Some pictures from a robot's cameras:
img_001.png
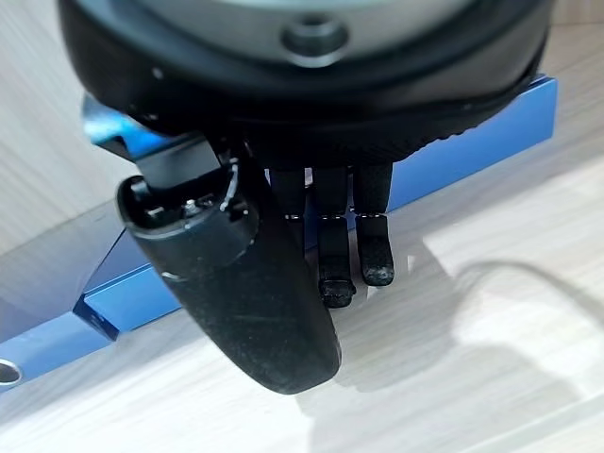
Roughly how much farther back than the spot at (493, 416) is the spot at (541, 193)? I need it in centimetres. 5.6 centimetres
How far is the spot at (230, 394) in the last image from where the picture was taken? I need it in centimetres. 13.3 centimetres
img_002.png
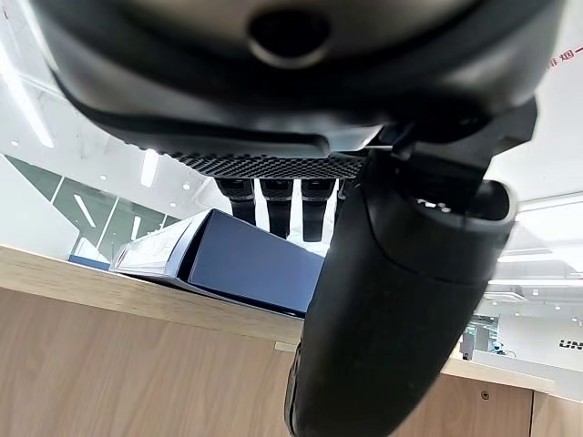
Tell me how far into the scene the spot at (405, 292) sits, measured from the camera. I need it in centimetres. 6.3 centimetres
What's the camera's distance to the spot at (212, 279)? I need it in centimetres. 12.3 centimetres
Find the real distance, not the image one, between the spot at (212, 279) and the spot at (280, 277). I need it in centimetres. 3.7 centimetres
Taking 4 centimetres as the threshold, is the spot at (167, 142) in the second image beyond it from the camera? Yes
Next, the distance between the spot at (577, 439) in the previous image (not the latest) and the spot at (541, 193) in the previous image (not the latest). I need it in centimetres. 11.1 centimetres
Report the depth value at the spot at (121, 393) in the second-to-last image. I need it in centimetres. 16.2 centimetres
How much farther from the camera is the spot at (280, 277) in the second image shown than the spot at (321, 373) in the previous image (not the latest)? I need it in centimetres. 5.8 centimetres
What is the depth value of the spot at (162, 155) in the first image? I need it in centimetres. 5.7 centimetres
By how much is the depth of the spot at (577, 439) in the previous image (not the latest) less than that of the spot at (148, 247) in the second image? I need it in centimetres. 10.9 centimetres
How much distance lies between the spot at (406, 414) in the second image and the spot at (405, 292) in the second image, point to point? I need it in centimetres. 3.7 centimetres
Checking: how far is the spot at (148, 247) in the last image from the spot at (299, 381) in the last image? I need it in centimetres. 14.8 centimetres
